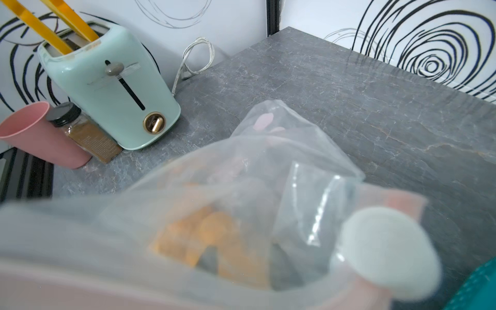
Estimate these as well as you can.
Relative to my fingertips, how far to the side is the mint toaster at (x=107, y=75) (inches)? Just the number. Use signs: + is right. -7.4
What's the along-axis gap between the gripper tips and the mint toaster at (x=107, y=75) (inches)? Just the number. 7.6
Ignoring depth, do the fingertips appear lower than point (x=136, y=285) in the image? no
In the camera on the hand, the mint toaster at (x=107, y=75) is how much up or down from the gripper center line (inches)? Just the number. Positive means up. +2.8
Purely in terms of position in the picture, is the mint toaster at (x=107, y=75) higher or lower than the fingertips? higher
